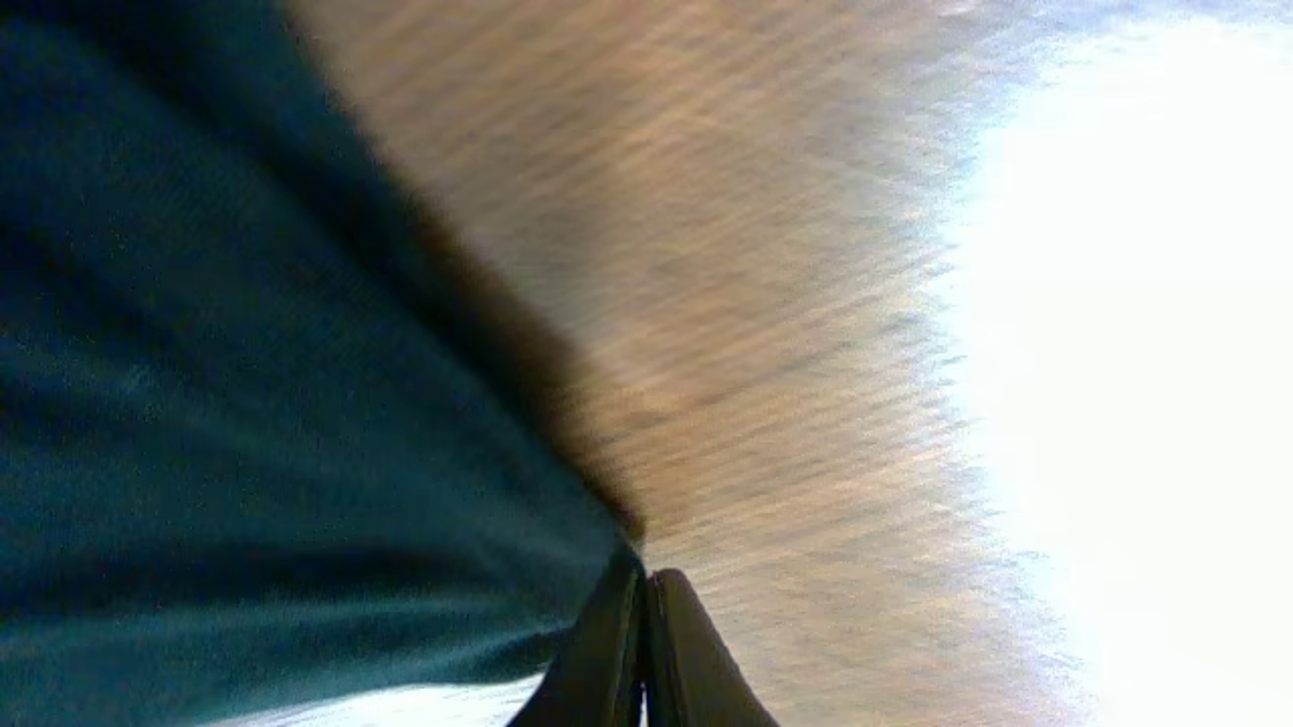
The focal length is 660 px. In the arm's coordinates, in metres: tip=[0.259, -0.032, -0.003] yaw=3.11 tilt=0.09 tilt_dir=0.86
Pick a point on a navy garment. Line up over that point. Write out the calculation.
Navy garment: at (304, 528)
Where the gripper would land: (643, 555)
Error right in the picture ≈ -0.054 m
Error up in the picture ≈ 0.003 m
Picture right, in the arm's axes = (cos(yaw), sin(yaw)) = (cos(3.11), sin(3.11)) = (-1.000, 0.032)
Picture up, in the arm's axes = (-sin(yaw), cos(yaw)) = (-0.032, -1.000)
Move = error right × picture right + error up × picture up = -0.054 × (-1.000, 0.032) + 0.003 × (-0.032, -1.000) = (0.054, -0.005) m
Target = tip + move = (0.259, -0.032) + (0.054, -0.005) = (0.313, -0.037) m
Length of the move = √(0.054² + (-0.005)²) = 0.054 m
Lined up before moving (within 0.02 m)? 0.054 ≥ 0.02, so no
